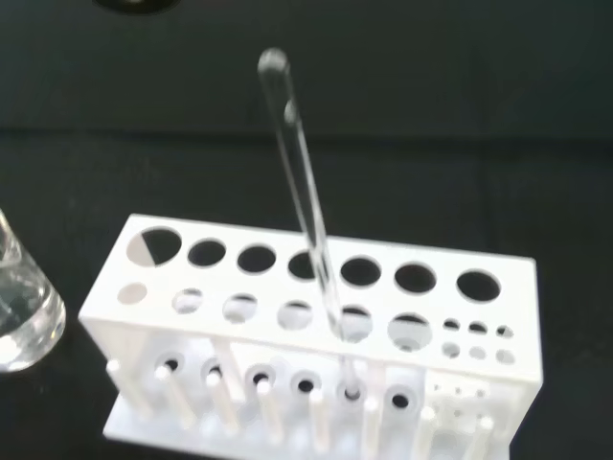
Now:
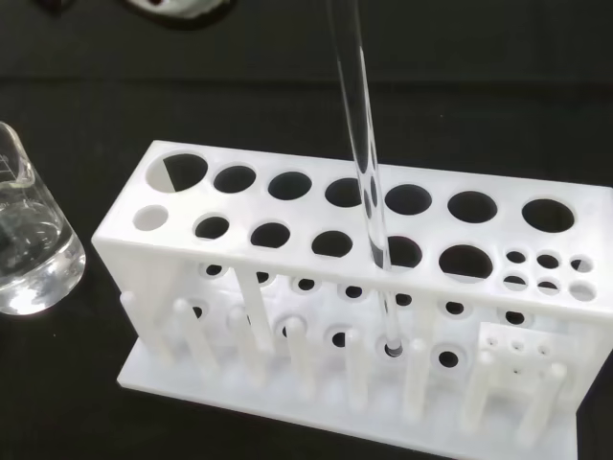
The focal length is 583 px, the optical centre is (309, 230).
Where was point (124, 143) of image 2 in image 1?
[96, 194]
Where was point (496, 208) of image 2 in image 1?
[435, 279]
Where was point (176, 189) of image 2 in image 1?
[155, 262]
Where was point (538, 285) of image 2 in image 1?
[470, 350]
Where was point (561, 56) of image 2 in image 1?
[497, 105]
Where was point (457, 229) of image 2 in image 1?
[402, 299]
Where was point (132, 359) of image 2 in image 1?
[115, 413]
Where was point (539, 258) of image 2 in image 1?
[471, 326]
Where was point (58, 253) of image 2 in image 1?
[40, 310]
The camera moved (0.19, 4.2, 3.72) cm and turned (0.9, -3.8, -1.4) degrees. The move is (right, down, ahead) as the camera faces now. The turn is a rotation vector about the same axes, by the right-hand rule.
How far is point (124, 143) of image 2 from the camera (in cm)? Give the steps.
Same point in image 1: (96, 194)
Lens distortion: small
Without the rotation = (96, 194) rotated by (-0.9, 3.8, 1.4) degrees = (140, 199)
Shift in y = 199 - 143 = 56 px
Pixels from centre = 199 - 230 = -31 px
Depth = (focal length * move down - pixels from centre * move ahead) / shift = (583 * 4.2 - (-31) * 3.72) / 56 = (2448.6 - (-115.32)) / 56 = 2563.92 / 56 = 45.8 cm
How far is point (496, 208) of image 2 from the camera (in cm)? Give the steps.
Same point in image 1: (435, 279)
Lens distortion: small
Without the rotation = (435, 279) rotated by (-0.9, 3.8, 1.4) degrees = (475, 293)
Shift in y = 293 - 208 = 85 px
Pixels from centre = 293 - 230 = 63 px
Depth = (focal length * move down - pixels from centre * move ahead) / shift = (583 * 4.2 - 63 * 3.72) / 85 = (2448.6 - 234.36) / 85 = 2214.24 / 85 = 26.0 cm
